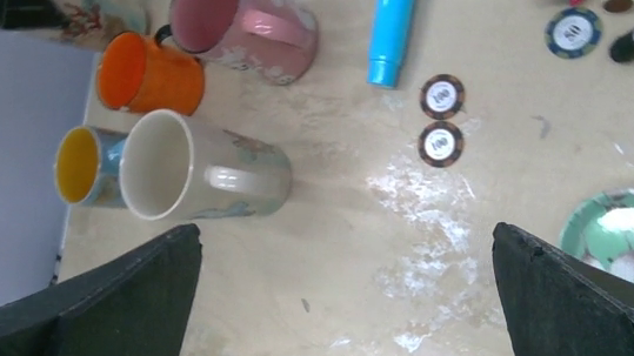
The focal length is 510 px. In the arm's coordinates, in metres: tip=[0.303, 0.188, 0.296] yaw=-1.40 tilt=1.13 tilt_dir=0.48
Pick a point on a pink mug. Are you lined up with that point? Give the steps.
Pink mug: pixel (240, 26)
Going straight down, the gripper lands at: (548, 278)
Offset right in the picture ≈ -0.200 m
Offset up in the picture ≈ 0.205 m
Picture right, in the arm's axes = (cos(yaw), sin(yaw)) = (cos(-1.40), sin(-1.40)) = (0.170, -0.985)
Picture up, in the arm's axes = (-sin(yaw), cos(yaw)) = (0.985, 0.170)
Move = offset right × picture right + offset up × picture up = -0.200 × (0.170, -0.985) + 0.205 × (0.985, 0.170) = (0.168, 0.232) m
Target = tip + move = (0.303, 0.188) + (0.168, 0.232) = (0.471, 0.420) m
Length of the move = √(0.168² + 0.232²) = 0.286 m
Lined up (within 0.02 m)? 0.286 ≥ 0.02, so no
